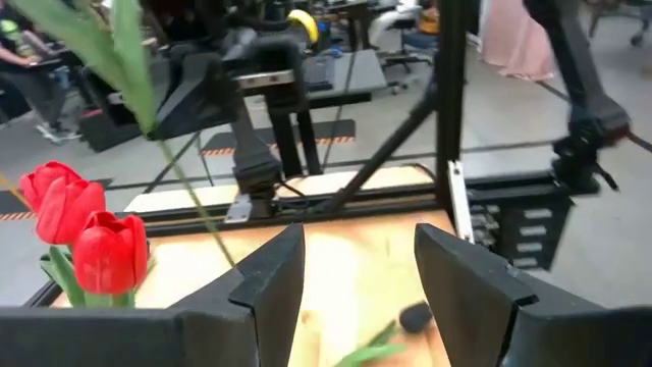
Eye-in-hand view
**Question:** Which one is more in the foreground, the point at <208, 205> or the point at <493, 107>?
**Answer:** the point at <208, 205>

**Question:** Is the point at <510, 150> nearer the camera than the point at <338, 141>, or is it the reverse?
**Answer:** the point at <510, 150>

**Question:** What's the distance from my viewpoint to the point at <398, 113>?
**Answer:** 333 cm

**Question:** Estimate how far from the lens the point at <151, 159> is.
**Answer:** 331 cm

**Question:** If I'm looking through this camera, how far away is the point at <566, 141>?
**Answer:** 58 cm

